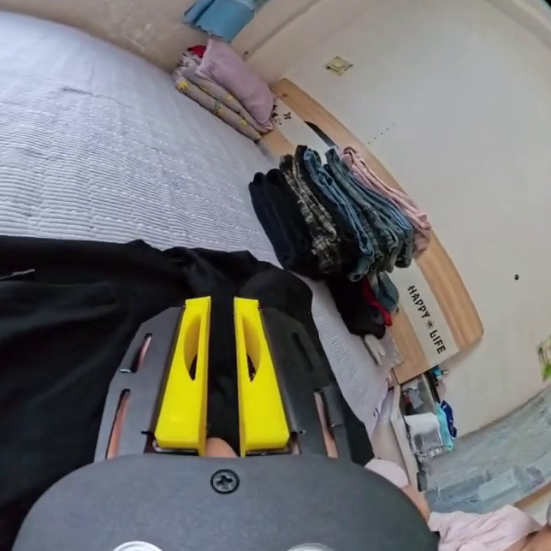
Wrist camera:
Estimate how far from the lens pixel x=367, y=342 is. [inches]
About 40.1 in
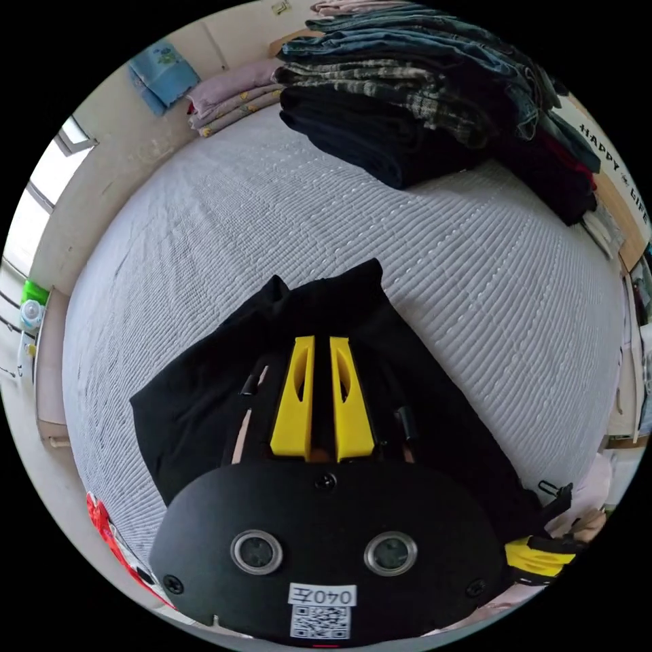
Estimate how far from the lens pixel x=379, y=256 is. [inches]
About 7.5 in
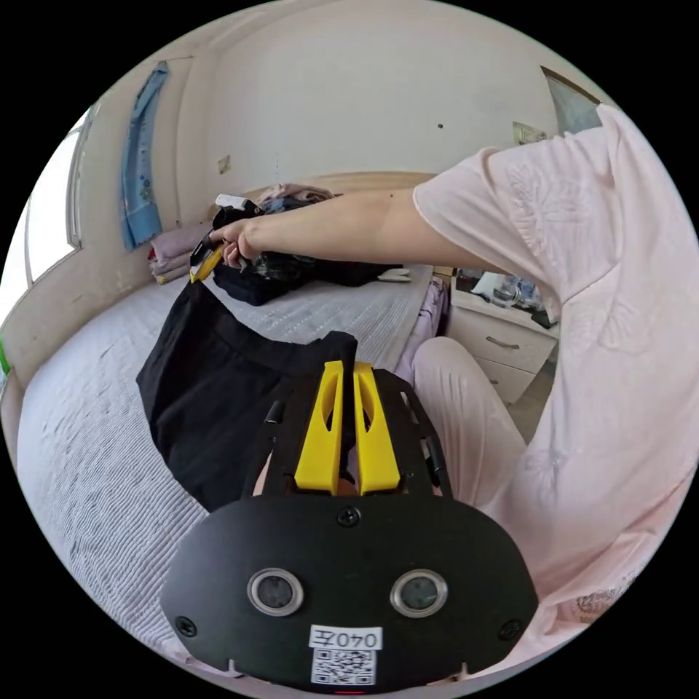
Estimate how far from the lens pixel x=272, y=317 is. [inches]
About 25.5 in
